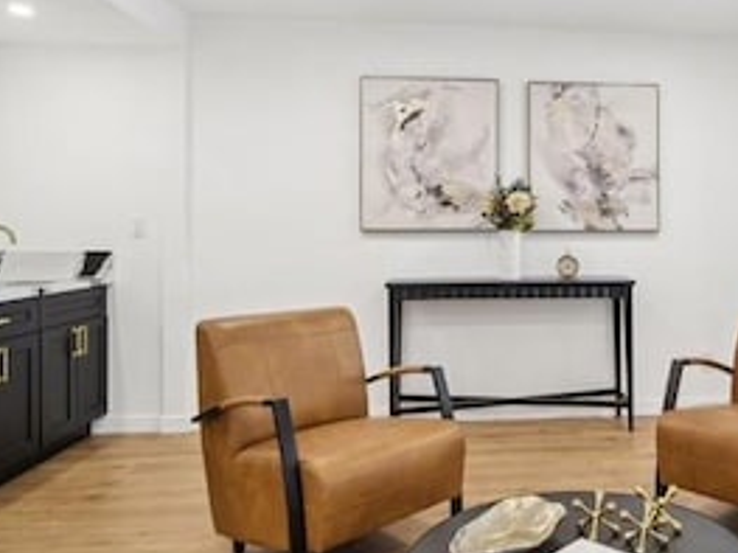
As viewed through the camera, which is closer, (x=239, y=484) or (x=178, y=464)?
(x=239, y=484)

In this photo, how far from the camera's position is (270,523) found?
2.52m

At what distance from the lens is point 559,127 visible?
4.25 m

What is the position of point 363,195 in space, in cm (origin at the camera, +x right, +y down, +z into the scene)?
(2, -49, 440)

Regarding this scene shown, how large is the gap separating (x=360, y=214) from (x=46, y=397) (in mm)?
1780

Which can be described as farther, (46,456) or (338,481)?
(46,456)

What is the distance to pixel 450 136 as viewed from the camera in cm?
430

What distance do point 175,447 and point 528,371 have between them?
1.97 metres

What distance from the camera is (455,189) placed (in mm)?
4322

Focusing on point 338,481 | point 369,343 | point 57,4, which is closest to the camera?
point 338,481

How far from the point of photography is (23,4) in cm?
380

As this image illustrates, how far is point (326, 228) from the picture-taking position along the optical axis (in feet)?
14.6

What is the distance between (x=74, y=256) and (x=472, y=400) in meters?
2.41

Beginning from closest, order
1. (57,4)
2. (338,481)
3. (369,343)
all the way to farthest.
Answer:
(338,481) < (57,4) < (369,343)

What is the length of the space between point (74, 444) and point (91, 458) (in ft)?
1.03

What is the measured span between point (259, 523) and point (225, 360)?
551 mm

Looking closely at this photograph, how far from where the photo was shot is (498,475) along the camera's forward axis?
133 inches

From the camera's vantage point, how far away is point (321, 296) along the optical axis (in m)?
4.48

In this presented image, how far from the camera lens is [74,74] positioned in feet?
15.1

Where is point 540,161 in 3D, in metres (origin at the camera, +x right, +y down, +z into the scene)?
(1.07, -0.70, 4.28)

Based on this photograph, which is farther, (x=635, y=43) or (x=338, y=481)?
(x=635, y=43)

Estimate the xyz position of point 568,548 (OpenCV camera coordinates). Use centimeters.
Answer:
(48, 64, 171)

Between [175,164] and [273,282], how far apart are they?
865 mm
